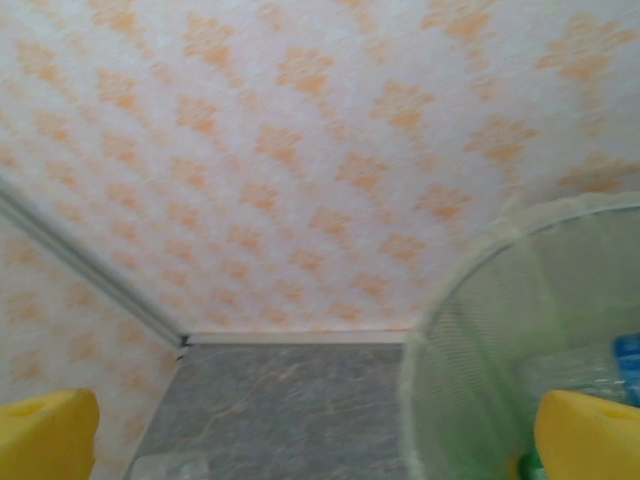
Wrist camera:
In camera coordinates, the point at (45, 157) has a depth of 61 cm.
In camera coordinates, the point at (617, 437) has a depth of 7 cm.
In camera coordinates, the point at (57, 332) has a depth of 74 cm.
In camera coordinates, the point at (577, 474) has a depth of 8 cm.
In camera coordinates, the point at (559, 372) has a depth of 35 cm.
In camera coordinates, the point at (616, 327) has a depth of 36 cm.
